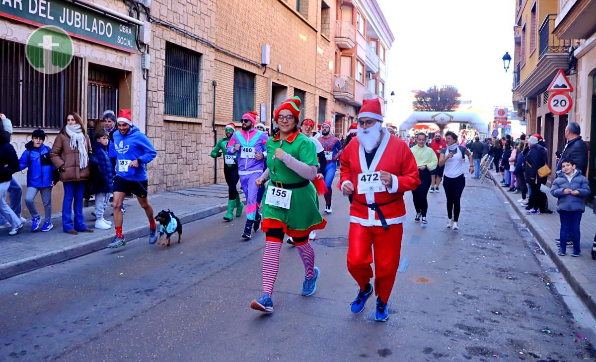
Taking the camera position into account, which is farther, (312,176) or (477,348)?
(312,176)

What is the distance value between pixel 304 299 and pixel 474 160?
22617mm

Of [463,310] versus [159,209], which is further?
[159,209]

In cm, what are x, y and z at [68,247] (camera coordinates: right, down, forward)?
(-305, 88, 743)

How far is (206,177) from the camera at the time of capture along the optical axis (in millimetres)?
16219

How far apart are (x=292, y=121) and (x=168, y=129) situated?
31.2 ft

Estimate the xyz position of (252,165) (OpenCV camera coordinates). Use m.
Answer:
(-0.72, -0.24, 8.78)

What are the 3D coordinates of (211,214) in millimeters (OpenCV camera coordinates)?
(-1786, 691, 11492)

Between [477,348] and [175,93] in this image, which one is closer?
[477,348]

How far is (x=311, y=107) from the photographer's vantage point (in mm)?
26438

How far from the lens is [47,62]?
10.1 metres

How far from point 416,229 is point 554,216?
3.90m

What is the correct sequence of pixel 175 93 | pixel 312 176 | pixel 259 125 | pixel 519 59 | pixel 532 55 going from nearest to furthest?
pixel 312 176, pixel 259 125, pixel 175 93, pixel 532 55, pixel 519 59

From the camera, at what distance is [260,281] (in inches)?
239

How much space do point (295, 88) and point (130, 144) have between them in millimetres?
16748

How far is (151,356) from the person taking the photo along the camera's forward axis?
396cm

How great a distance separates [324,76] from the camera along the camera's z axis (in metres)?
28.6

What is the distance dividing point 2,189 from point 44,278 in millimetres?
2288

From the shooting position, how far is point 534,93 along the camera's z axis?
2505 cm

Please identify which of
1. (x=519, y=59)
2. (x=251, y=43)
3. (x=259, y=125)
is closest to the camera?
(x=259, y=125)

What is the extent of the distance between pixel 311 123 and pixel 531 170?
18.6 feet

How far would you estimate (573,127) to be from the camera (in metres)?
9.00

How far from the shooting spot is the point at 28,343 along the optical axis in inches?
167
